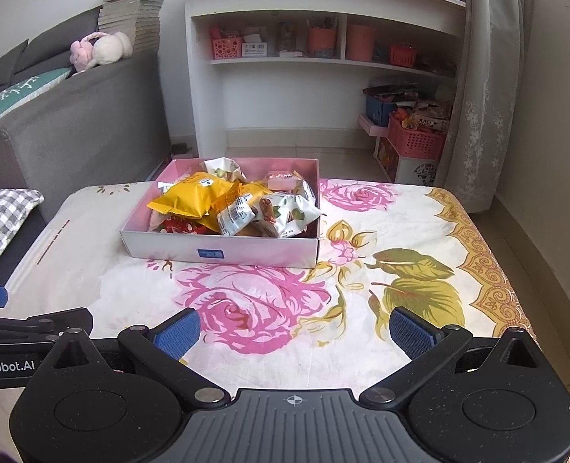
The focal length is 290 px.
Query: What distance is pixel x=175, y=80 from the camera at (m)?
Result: 1.067m
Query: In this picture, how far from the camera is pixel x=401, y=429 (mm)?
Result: 43mm
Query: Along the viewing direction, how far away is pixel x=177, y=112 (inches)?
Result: 45.7in
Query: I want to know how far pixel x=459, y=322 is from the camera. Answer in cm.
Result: 27.8cm
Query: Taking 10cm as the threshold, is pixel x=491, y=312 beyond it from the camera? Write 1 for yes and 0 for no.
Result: 1
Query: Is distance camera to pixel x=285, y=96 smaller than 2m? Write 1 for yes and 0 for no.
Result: 1
